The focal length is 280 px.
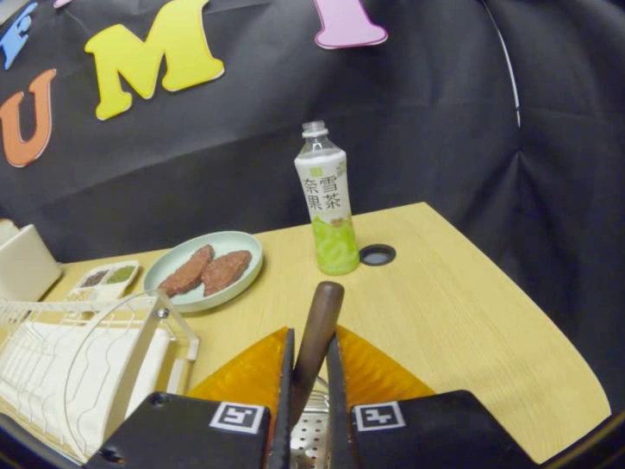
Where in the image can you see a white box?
[17,265]

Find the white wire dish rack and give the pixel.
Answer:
[54,360]

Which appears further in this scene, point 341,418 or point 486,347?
point 486,347

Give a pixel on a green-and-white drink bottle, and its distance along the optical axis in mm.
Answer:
[328,206], 313 mm

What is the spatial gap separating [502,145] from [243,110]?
655 millimetres

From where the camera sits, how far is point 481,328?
22.3cm

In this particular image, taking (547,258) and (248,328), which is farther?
(547,258)

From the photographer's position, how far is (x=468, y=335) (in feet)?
0.727

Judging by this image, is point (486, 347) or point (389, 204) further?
point (389, 204)

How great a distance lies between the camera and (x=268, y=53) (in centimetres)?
46.0

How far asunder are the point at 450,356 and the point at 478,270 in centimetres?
14.9

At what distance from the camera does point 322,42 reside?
45.3cm

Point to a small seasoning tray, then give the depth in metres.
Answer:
(104, 278), 0.431 metres

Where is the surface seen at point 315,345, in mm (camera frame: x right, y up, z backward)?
(2, -60, -122)

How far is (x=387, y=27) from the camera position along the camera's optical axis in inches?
17.26

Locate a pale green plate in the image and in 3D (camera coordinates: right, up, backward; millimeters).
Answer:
[166, 271], at (-257, -77, -440)

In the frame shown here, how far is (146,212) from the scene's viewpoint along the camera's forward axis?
59.3 centimetres

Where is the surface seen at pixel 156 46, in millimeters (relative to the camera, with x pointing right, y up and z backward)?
(-362, 489, -408)

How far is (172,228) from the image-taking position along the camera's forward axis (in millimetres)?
620

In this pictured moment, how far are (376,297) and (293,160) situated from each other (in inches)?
15.51

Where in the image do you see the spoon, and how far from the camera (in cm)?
(323, 309), 12.5 cm

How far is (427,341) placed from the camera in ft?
0.757

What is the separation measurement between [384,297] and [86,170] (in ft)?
2.456
